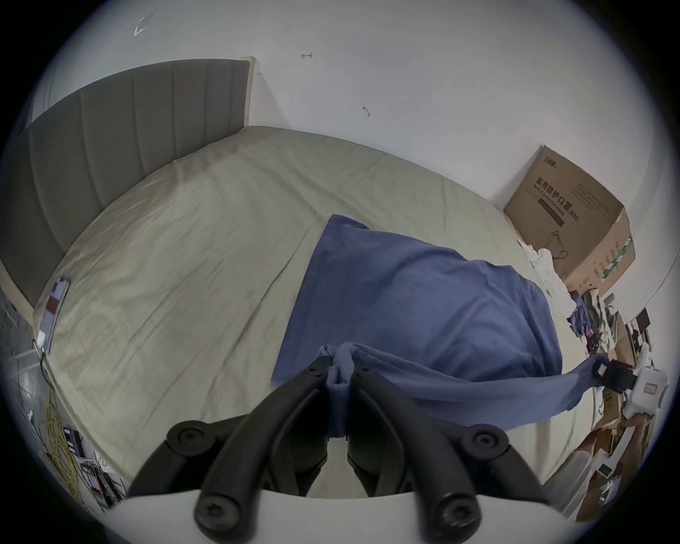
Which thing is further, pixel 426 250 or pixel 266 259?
pixel 426 250

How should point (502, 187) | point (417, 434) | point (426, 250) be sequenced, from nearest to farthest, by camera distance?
point (417, 434) → point (426, 250) → point (502, 187)

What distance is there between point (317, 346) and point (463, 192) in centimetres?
94.4

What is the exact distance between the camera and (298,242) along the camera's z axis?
1.020 feet

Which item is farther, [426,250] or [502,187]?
[502,187]

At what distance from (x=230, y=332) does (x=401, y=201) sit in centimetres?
48.2

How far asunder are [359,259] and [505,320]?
1.010ft

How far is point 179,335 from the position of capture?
177mm

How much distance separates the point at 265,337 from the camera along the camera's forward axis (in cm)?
20.8

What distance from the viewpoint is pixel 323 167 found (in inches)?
20.66

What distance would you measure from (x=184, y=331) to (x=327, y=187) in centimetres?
40.5

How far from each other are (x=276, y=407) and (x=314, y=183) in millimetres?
465

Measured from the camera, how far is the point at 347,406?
0.278 ft

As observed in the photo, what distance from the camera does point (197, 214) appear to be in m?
0.301

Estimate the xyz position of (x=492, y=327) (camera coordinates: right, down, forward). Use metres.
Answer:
(0.264, 0.094, 0.277)

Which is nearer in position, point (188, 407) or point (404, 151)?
point (188, 407)

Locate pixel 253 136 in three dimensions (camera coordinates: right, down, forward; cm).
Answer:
(-35.7, -56.3, 65.6)

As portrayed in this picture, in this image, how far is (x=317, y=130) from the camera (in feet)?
2.680

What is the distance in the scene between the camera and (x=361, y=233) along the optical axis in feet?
1.119

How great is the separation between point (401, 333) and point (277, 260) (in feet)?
0.642

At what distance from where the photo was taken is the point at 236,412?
14.9cm

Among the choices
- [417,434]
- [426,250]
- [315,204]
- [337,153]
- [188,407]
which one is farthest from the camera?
[337,153]

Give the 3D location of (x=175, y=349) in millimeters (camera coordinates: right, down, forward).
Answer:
(-185, 86, 165)
